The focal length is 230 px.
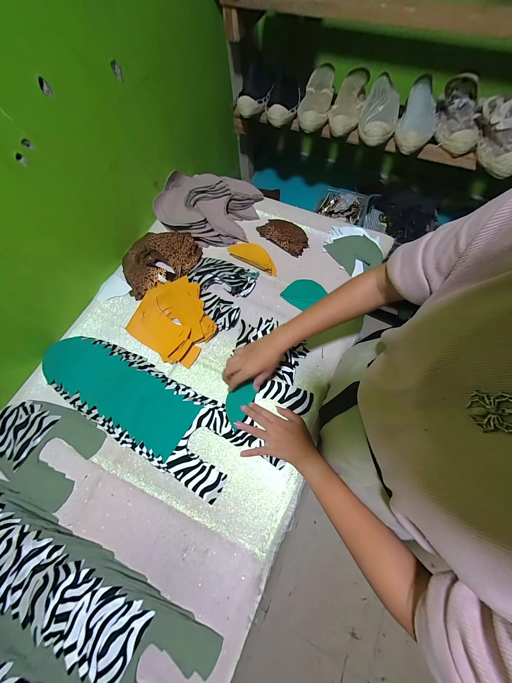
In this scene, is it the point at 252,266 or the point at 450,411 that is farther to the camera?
the point at 252,266

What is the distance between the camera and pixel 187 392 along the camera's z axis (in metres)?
0.48

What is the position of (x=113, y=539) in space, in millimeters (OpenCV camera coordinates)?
(-248, 346, 404)

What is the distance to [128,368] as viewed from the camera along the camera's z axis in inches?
19.81

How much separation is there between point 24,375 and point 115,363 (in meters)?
0.20

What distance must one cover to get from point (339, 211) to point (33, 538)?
3.485 feet

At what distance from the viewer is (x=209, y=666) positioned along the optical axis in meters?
0.34

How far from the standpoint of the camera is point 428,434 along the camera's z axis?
0.20 m

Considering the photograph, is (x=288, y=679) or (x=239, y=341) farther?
(x=288, y=679)

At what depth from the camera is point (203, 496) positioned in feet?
1.40

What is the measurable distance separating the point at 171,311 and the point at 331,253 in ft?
1.42

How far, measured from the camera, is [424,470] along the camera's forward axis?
0.19m

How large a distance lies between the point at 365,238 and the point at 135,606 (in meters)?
0.85

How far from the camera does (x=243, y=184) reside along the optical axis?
62.7cm

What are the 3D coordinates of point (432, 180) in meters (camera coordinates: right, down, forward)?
(0.629, -0.575, 0.825)

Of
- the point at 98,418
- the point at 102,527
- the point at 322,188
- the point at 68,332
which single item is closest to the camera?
the point at 102,527

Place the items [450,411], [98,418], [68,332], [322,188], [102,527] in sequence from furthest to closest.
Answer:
[322,188], [68,332], [98,418], [102,527], [450,411]

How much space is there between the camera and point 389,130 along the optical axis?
54.4cm

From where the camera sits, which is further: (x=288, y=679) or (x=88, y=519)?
(x=288, y=679)

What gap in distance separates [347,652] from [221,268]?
139.7 cm

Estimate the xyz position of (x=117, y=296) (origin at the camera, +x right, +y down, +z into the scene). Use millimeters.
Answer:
(-343, -112, 574)

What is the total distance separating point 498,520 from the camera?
5.57 inches

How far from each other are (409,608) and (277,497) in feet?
0.73
